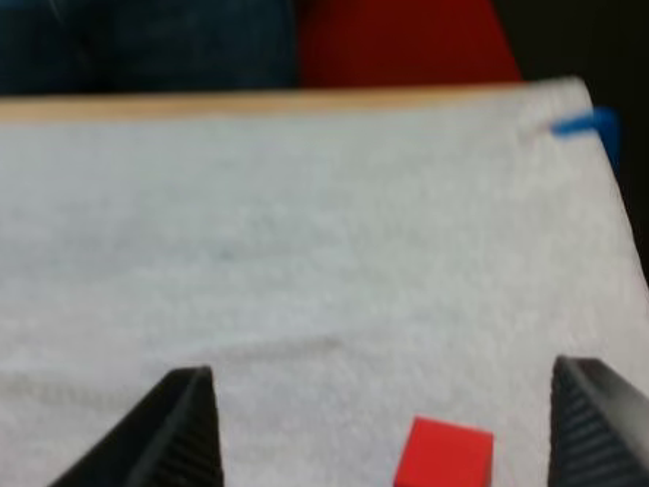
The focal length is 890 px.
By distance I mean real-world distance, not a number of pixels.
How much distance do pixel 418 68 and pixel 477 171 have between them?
421mm

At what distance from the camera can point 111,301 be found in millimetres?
627

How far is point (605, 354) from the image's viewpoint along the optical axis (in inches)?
21.74

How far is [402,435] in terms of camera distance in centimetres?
51.7

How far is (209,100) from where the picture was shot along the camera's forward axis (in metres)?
0.83

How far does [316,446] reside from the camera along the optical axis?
51.6cm

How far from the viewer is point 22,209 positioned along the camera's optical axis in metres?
0.72

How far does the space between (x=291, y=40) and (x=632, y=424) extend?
0.89 m

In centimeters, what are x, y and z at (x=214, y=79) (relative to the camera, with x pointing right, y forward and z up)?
(-11.2, 90.8, 16.7)

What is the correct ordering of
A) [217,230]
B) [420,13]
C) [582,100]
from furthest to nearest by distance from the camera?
[420,13]
[582,100]
[217,230]

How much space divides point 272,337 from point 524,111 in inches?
13.06

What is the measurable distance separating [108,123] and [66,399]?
0.33 meters

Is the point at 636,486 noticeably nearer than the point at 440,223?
Yes

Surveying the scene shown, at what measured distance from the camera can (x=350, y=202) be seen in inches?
27.27

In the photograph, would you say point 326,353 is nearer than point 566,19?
Yes

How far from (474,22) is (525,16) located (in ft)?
0.20

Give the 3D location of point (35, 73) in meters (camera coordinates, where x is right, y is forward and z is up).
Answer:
(-0.293, 0.913, 0.173)

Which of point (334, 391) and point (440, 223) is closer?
point (334, 391)

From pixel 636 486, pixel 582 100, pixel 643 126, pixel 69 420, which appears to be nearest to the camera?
pixel 636 486

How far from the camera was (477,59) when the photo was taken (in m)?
1.10

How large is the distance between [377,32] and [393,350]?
0.60 meters

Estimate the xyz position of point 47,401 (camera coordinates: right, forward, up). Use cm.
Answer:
(-17.2, 55.9, -9.8)

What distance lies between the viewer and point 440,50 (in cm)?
109.1
